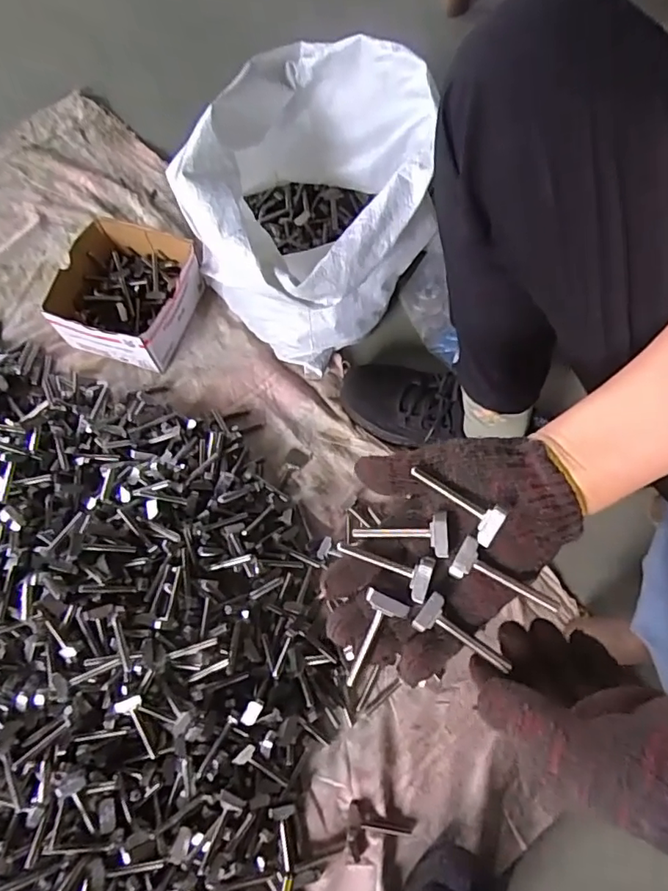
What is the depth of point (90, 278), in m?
0.636
